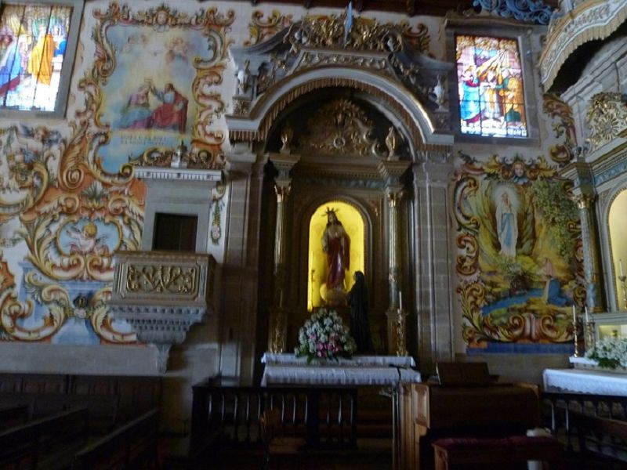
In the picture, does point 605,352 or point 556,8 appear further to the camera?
point 556,8

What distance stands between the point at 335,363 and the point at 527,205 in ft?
14.9

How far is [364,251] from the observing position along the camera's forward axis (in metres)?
8.77

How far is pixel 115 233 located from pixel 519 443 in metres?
6.72

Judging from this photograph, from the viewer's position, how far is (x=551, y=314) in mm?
8570

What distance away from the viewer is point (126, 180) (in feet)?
28.0

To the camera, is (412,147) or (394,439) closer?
(394,439)

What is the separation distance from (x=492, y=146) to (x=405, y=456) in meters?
6.40

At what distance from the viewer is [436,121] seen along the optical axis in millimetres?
8938

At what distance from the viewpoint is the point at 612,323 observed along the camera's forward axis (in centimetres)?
767

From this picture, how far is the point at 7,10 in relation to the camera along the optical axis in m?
9.52

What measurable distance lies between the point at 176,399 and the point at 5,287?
10.7ft

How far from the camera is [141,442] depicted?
5.18m

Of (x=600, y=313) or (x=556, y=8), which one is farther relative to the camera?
(x=556, y=8)

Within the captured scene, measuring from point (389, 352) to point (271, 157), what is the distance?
3708 mm

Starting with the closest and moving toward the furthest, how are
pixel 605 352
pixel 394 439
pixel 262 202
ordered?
1. pixel 394 439
2. pixel 605 352
3. pixel 262 202

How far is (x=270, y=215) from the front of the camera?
344 inches

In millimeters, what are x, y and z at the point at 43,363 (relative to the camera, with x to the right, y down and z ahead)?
(-4147, 1980, 7816)

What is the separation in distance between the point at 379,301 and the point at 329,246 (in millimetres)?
1254

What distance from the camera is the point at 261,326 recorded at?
8203 mm

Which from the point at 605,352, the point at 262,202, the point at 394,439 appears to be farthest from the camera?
the point at 262,202

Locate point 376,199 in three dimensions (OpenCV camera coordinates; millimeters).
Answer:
(1115, -630, 8992)

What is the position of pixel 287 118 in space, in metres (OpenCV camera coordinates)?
(-0.47, -2.09, 9.12)
